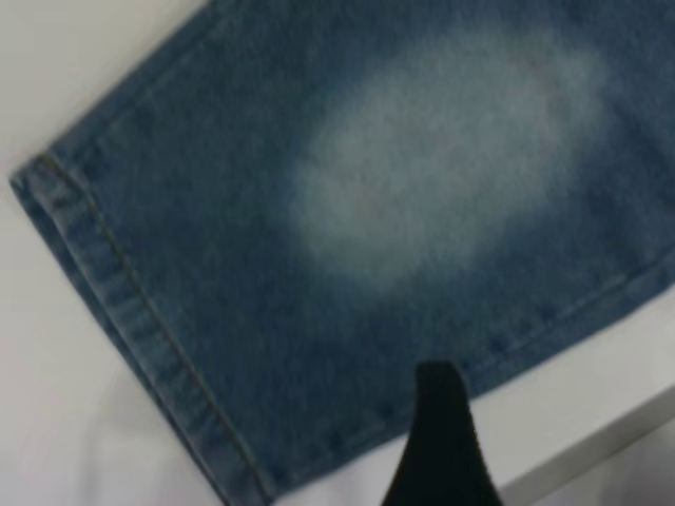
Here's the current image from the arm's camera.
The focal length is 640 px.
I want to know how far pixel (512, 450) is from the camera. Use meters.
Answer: approx. 0.302 m
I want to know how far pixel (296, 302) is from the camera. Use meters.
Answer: approx. 0.284 m
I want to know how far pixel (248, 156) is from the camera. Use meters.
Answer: approx. 0.281 m
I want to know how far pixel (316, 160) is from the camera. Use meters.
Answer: approx. 0.283 m
